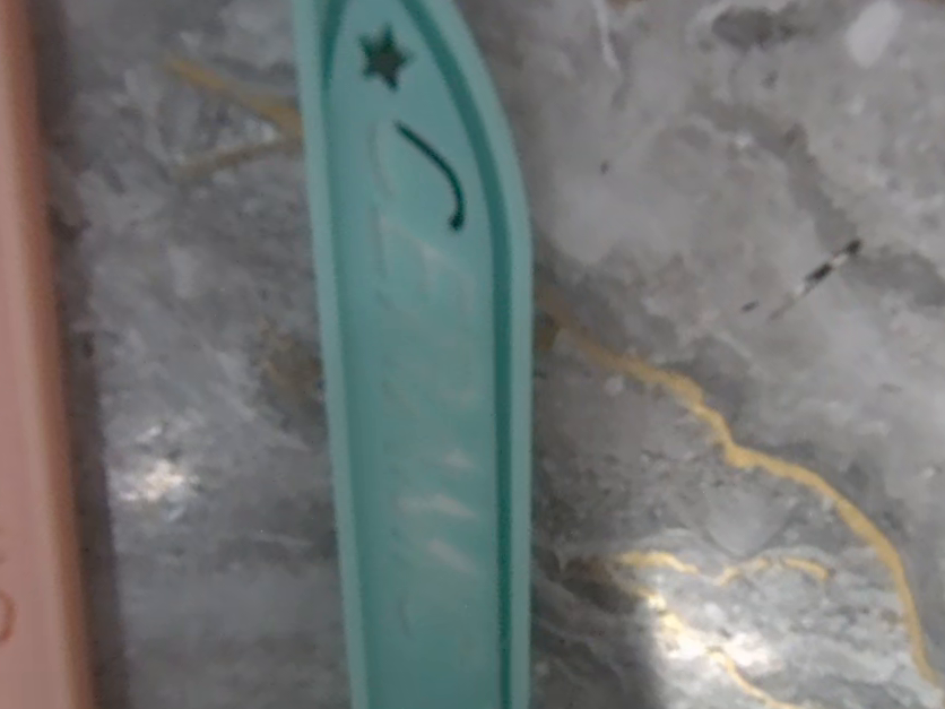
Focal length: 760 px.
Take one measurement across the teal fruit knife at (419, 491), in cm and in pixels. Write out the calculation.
True size ≈ 1.9 cm
Opposite edges: (335, 499), (528, 483)
Size in pixels = √((528 - 335)² + (499 - 483)²) = 194 px
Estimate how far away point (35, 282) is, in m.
0.07
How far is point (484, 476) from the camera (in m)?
0.08
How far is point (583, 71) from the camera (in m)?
0.07
